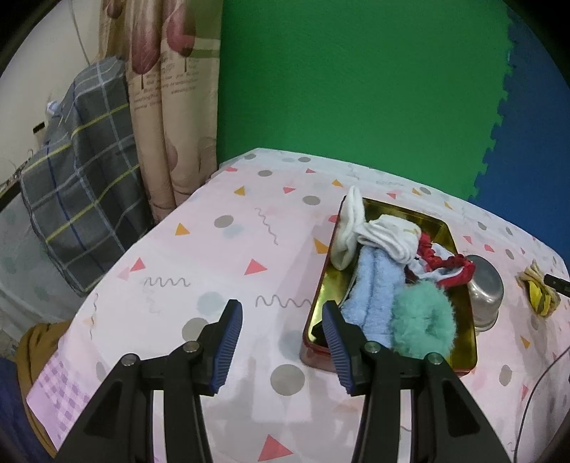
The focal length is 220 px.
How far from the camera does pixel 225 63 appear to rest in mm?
460

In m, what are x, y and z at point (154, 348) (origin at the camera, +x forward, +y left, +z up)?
(0.188, 0.137, -0.111)

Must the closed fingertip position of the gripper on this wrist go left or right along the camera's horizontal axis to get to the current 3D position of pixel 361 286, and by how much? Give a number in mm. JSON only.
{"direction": "right", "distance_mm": 73}

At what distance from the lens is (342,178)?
1.483ft

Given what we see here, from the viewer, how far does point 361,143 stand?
18.98 inches

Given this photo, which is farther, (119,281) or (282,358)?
(119,281)

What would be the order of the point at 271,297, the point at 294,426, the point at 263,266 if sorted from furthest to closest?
1. the point at 263,266
2. the point at 271,297
3. the point at 294,426

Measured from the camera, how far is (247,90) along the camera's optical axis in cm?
50.2

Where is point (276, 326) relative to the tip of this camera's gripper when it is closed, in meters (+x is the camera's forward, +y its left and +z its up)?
(0.085, 0.005, -0.048)

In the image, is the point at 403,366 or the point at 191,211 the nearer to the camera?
the point at 403,366

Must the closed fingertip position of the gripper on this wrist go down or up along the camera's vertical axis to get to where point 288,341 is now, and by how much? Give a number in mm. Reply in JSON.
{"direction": "down", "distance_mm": 60}

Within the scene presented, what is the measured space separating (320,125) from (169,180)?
15.78 inches

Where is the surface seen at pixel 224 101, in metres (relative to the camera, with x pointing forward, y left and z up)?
(0.546, 0.172, 0.438)

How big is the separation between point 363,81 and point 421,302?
1.626 ft

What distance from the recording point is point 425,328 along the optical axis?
0.485 ft

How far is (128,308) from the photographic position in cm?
21.9

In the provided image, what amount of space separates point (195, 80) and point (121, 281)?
1.407ft

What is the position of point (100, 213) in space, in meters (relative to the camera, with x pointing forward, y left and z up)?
(0.463, 0.514, 0.090)

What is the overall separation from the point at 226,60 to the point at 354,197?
58.3 centimetres

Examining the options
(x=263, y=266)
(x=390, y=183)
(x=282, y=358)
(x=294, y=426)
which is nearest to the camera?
(x=294, y=426)

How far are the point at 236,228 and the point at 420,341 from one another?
0.28 metres

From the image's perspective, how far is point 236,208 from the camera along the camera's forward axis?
36.4cm

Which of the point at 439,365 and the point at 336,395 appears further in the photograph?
the point at 336,395

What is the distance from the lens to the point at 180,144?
0.40m

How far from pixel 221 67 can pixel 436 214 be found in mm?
691

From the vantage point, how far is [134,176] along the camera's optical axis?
1.927ft

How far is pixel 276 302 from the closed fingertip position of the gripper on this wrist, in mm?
109
